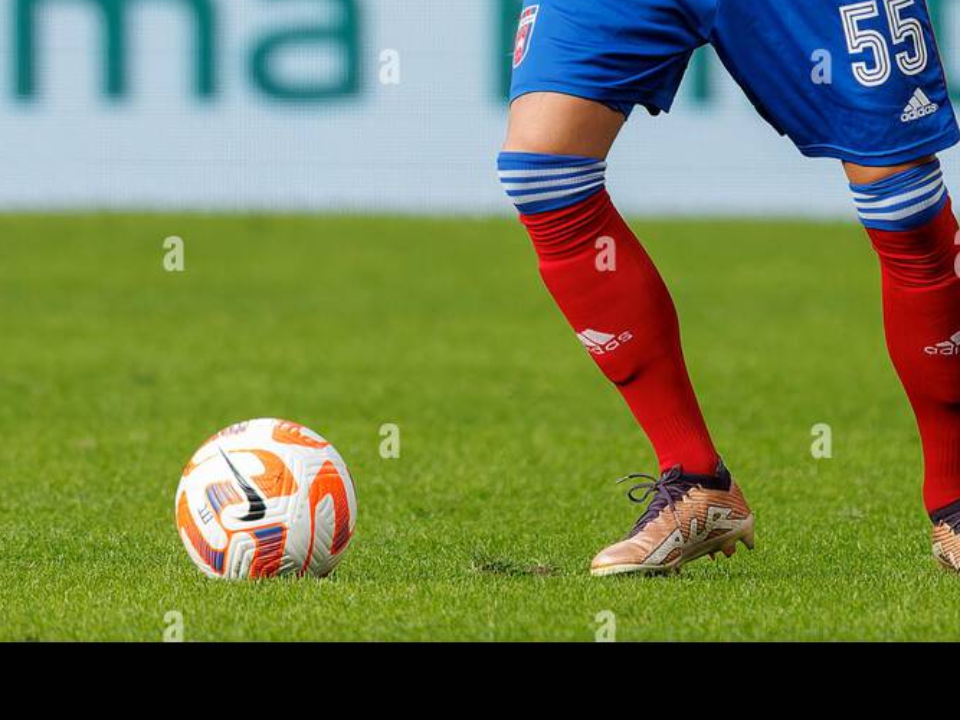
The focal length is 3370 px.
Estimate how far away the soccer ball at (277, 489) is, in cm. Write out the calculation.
Edges: (174, 502), (357, 502)
True span ≈ 34.2 cm
Span in pixels = 357 - 174 = 183 px
Distance from the camera = focal length * true span / span in pixels = 3370 * 34.2 / 183 = 629.8 cm
